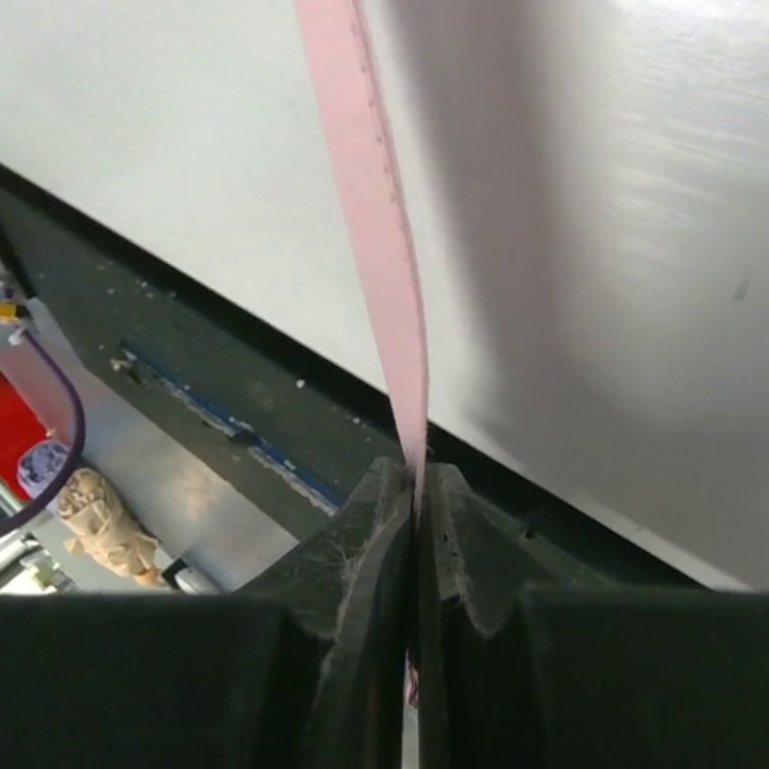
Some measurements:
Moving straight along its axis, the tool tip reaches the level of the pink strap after 2.7 cm.
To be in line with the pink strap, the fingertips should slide 1.2 cm left.
